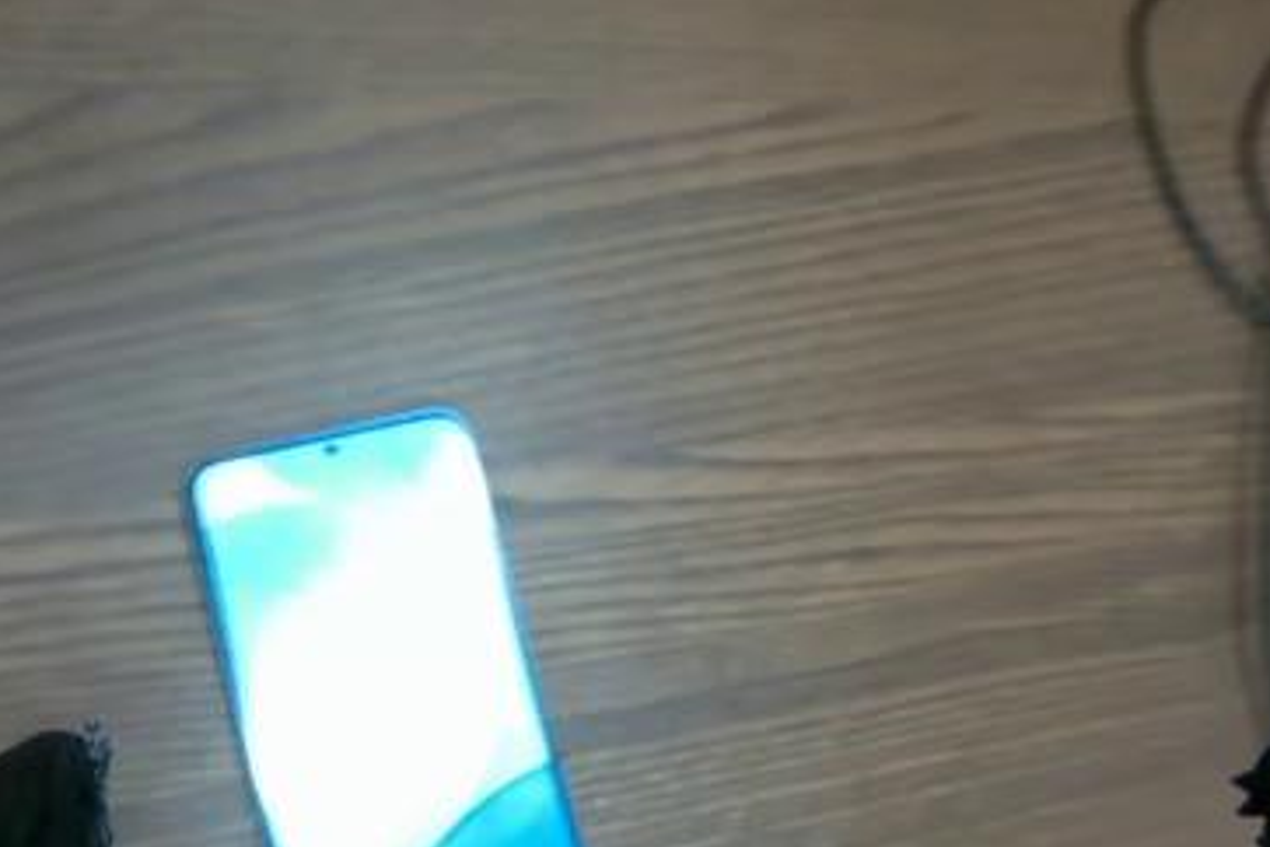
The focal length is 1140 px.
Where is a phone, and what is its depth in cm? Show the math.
Location: (411, 792)
Edges: (250, 767), (538, 692)
Span in pixels = √((538 − 250)² + (767 − 692)²) = 298 px
True span ≈ 7.6 cm
Depth = focal length × true span / span in pixels = 1140 × 7.6 / 298 = 29.1 cm
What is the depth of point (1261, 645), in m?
0.426
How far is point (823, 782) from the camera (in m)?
0.345
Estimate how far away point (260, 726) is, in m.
0.287
